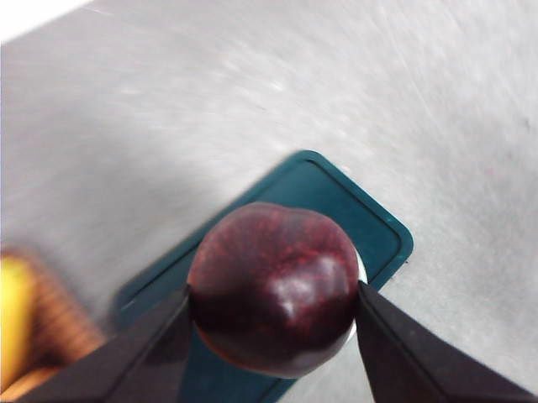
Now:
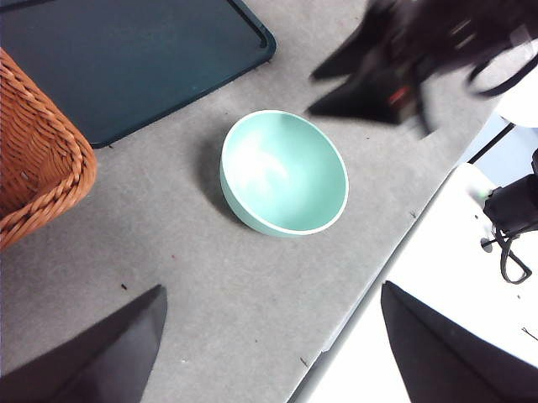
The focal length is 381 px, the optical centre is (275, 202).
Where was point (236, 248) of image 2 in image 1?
out of view
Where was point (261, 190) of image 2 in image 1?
out of view
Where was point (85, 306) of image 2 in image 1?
out of view
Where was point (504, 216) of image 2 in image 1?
out of view
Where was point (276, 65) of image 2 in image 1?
[416, 265]
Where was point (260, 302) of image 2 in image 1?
out of view
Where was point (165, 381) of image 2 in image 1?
out of view
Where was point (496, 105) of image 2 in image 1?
out of view
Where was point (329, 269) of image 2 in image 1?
out of view
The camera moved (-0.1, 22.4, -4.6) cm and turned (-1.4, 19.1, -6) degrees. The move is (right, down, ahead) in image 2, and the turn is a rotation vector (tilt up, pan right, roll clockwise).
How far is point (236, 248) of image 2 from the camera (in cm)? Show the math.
Match in image 1: out of view, so can't triangulate
Depth: about 33.9 cm
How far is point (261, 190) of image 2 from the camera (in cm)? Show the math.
Match in image 1: out of view, so can't triangulate
Depth: about 37.7 cm
